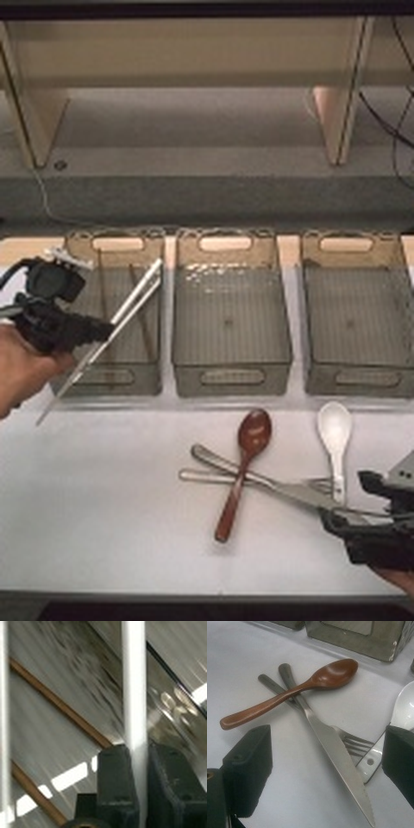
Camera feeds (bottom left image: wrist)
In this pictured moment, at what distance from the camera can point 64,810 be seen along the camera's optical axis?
23.7 cm

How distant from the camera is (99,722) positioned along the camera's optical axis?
0.265m

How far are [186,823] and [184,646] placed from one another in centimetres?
24.9

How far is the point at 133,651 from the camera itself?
0.305ft

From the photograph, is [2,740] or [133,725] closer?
[133,725]

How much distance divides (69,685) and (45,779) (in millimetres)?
76

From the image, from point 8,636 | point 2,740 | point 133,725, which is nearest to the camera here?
point 133,725

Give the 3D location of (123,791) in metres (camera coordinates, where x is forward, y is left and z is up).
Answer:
(0.077, -0.005, -0.015)

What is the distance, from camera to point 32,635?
0.293 m

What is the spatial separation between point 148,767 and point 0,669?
212mm

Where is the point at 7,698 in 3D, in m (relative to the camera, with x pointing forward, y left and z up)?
(0.268, 0.071, 0.019)

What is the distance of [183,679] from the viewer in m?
0.287

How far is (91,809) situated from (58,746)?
17.0 cm

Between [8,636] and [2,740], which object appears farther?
[8,636]

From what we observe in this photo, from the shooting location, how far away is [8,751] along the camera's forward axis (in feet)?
0.825

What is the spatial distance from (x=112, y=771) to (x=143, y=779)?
0.038 ft

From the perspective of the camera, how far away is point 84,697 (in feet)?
0.896

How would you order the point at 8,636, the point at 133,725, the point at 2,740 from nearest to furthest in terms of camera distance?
the point at 133,725 < the point at 2,740 < the point at 8,636

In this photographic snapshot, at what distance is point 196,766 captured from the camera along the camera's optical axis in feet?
0.847

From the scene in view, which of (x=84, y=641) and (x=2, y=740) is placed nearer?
(x=2, y=740)

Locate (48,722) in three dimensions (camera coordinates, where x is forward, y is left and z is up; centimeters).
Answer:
(26.3, 4.0, 0.1)

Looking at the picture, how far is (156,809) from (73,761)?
0.563ft

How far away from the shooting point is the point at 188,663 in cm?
29.4
